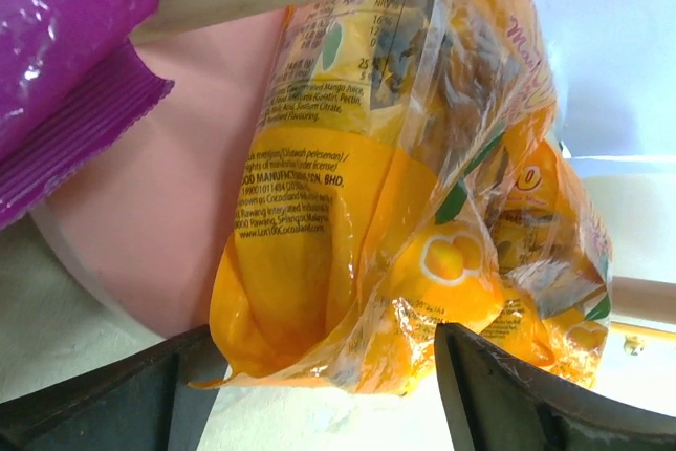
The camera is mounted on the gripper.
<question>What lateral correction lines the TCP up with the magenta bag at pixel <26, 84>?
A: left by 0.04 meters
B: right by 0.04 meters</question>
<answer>A</answer>
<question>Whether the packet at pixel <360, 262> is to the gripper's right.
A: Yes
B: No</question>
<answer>A</answer>
